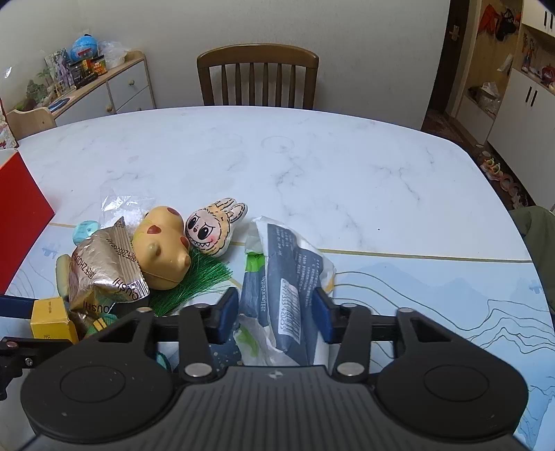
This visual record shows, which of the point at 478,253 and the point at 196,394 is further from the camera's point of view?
the point at 478,253

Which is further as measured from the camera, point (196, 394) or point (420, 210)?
point (420, 210)

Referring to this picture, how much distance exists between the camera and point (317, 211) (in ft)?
0.85

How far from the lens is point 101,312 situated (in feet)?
0.50

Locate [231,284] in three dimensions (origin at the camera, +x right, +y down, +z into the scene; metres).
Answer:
(-0.036, 0.043, 0.204)

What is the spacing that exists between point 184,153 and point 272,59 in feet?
2.27

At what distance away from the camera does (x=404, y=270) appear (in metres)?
0.21

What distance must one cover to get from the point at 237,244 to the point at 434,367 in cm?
19.7

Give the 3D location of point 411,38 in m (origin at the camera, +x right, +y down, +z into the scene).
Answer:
(0.546, -0.774, 0.715)

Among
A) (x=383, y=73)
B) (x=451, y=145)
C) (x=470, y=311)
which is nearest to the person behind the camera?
(x=470, y=311)

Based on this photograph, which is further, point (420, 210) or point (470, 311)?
point (420, 210)

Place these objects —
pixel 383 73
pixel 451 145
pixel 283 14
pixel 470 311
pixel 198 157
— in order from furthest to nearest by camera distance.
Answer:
pixel 383 73
pixel 283 14
pixel 451 145
pixel 198 157
pixel 470 311

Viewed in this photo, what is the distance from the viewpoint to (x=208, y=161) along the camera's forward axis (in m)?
0.31

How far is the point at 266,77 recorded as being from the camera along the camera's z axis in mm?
870

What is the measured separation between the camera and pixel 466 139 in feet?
6.29

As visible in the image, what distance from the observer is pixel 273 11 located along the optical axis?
71.5 centimetres

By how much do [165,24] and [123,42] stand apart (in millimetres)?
231

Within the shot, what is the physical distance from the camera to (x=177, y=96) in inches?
39.93

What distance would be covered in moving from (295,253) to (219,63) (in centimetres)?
92.8

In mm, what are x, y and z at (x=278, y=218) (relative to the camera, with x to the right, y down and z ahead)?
(3, -13, 251)

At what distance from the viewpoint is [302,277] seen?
14.5 centimetres

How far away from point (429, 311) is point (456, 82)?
9.802 feet

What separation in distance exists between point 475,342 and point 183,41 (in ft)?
4.04
